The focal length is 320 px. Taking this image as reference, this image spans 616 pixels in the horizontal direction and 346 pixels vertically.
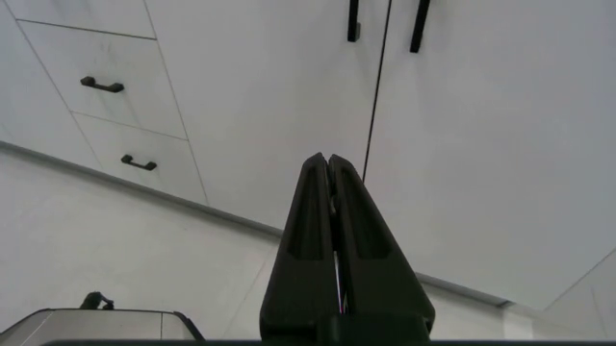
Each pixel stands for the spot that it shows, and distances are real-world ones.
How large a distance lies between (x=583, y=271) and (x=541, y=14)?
429 mm

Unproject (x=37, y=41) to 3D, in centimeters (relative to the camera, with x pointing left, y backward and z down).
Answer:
(59.0, -67.4, -29.1)

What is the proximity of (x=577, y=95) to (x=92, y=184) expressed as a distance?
1.23m

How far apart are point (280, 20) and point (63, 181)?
3.360 ft

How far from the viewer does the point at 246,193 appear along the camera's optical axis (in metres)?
0.72

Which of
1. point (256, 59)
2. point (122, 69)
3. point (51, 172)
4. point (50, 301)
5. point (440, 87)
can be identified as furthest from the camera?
point (51, 172)

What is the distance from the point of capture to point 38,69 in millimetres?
736

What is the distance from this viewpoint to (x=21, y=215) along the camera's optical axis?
0.95 metres

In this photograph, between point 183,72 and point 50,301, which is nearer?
point 183,72

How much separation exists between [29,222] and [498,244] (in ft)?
4.01

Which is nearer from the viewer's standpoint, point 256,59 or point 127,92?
point 256,59

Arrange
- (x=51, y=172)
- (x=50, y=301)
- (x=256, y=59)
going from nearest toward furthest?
(x=256, y=59)
(x=50, y=301)
(x=51, y=172)

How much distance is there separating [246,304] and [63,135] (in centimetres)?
72.0

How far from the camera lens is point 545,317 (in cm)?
70.3

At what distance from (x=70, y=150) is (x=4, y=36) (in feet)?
1.08

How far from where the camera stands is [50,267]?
32.34 inches

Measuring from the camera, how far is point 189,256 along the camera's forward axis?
32.85 inches

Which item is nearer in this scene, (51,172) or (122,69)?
(122,69)

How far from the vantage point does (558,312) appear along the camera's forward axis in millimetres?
708

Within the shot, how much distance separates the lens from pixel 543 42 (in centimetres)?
34.6

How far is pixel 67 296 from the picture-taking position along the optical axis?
2.507ft

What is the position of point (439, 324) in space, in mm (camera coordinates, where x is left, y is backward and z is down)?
(-291, -699, 333)

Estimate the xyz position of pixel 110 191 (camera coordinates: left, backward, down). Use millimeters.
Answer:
(639, -1004, 54)
